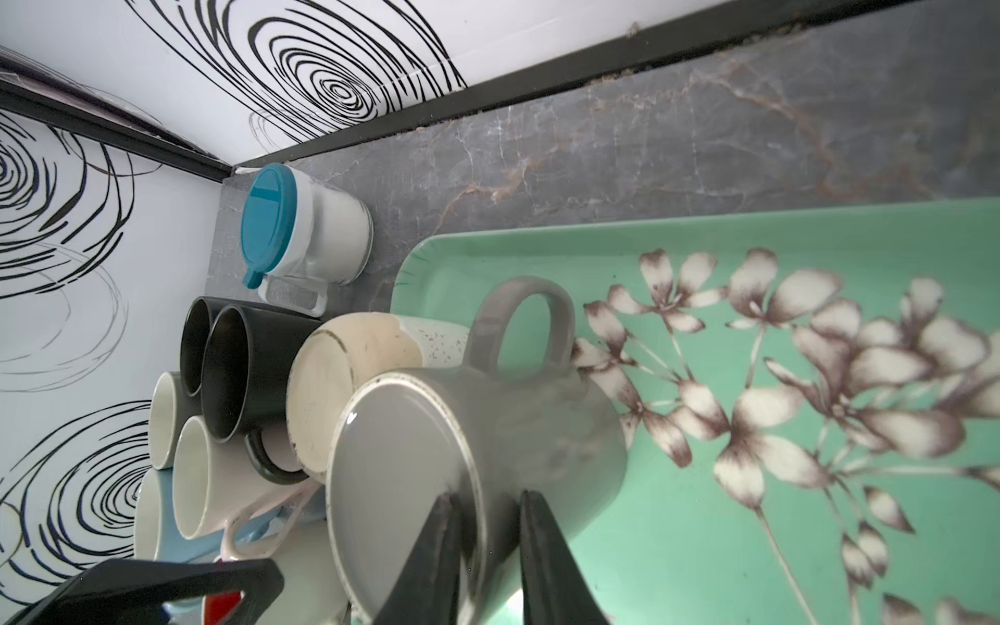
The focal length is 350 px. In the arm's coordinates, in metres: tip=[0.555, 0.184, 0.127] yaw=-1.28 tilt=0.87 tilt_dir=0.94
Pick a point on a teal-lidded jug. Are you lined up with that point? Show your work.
Teal-lidded jug: at (270, 221)
Where the gripper would land if lowered straight down: (485, 510)
Offset right in the picture ≈ -0.227 m
Offset up in the picture ≈ 0.148 m
Picture right, in the arm's axes = (cos(yaw), sin(yaw)) = (cos(-1.28), sin(-1.28)) = (0.287, -0.958)
Picture up, in the arm's axes = (-sin(yaw), cos(yaw)) = (0.958, 0.287)
Move = offset right · picture right + offset up · picture up = -0.227 · (0.287, -0.958) + 0.148 · (0.958, 0.287) = (0.077, 0.260) m
New position = tip + move = (0.555, 0.184) + (0.077, 0.260) = (0.632, 0.444) m
Distance to move = √(0.077² + 0.260²) = 0.271 m
Lined up (within 0.02 m)? 0.271 ≥ 0.02, so no
